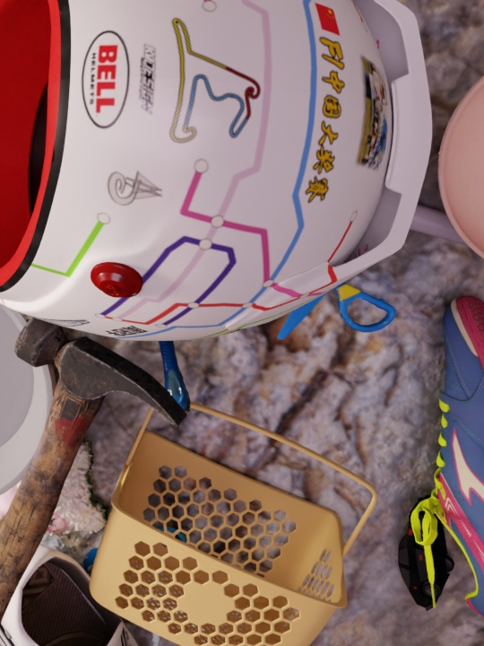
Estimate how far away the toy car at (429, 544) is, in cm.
66.4
